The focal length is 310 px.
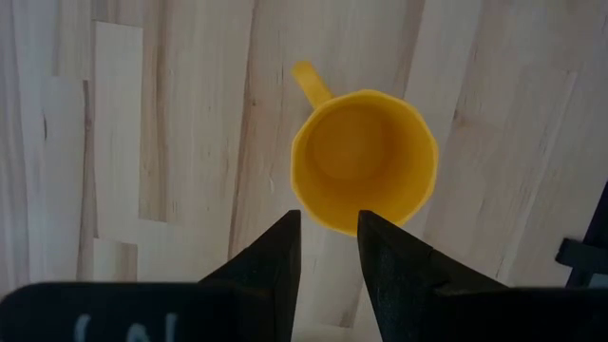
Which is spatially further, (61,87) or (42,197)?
(42,197)

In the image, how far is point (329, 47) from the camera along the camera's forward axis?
0.260 metres

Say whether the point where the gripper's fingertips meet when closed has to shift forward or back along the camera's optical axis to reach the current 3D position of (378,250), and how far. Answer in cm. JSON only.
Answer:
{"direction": "back", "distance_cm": 2.5}

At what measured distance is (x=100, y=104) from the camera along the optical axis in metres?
0.278

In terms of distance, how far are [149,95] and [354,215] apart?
0.210 m

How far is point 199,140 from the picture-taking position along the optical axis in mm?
282

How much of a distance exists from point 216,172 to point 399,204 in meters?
0.170

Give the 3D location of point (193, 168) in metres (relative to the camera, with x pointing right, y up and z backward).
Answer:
(-0.106, 0.005, -0.289)

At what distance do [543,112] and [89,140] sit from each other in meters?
0.412

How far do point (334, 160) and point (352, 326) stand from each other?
18.0 centimetres

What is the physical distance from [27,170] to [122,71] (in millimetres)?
140

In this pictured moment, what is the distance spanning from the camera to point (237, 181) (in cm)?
29.0

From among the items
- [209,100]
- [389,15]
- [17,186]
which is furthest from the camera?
[17,186]

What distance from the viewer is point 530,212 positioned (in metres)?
0.287

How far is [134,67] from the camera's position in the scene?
27.0 cm

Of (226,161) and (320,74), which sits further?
(226,161)

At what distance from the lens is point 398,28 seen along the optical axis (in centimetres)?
25.5

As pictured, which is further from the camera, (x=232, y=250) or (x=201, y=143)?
(x=232, y=250)

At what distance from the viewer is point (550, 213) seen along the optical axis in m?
0.286

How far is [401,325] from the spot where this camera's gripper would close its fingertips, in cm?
4.3

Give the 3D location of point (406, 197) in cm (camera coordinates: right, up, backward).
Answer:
(6.6, -1.5, -20.4)

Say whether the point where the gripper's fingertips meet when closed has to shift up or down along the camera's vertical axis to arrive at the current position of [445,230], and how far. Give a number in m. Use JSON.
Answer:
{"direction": "down", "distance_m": 0.035}

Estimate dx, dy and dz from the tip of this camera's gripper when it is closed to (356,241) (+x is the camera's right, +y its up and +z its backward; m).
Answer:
(0.039, -0.047, -0.191)

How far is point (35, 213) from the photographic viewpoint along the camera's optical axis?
30.5 cm

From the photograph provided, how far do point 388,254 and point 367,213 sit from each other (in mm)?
28

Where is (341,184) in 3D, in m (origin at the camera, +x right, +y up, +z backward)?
(0.031, -0.009, -0.270)

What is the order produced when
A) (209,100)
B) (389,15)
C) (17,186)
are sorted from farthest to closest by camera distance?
(17,186) > (209,100) > (389,15)
